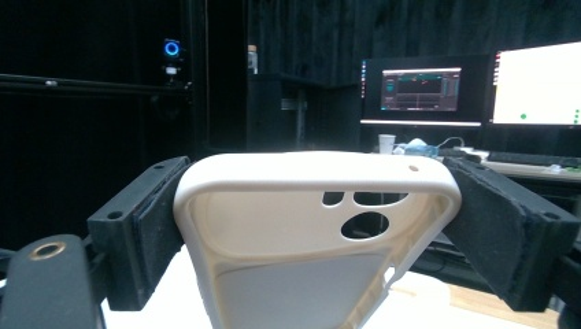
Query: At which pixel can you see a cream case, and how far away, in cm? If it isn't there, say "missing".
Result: (315,232), 9 centimeters
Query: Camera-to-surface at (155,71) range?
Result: 144 centimeters
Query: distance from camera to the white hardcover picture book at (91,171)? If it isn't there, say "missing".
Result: missing
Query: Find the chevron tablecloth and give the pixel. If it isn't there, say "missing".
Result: missing
